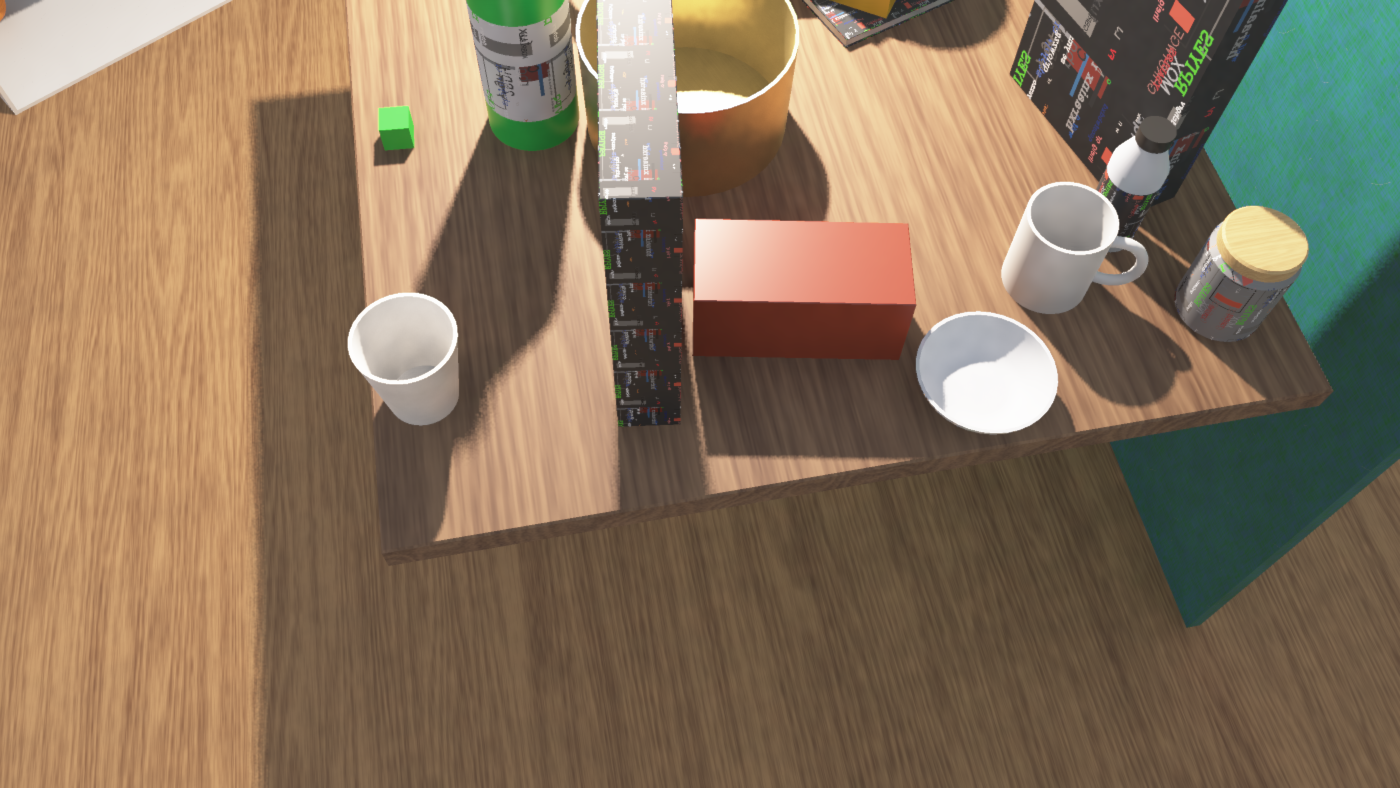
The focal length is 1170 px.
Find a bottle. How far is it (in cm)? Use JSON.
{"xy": [1138, 173], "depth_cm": 99.2}
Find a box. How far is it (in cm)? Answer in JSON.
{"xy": [641, 206], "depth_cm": 72.9}
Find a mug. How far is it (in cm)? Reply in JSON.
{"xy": [1067, 227], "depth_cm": 104.9}
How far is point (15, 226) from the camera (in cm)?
191.1
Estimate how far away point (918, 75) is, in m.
1.185
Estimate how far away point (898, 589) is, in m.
1.632
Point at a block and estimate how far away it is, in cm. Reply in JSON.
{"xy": [396, 128], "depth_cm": 110.0}
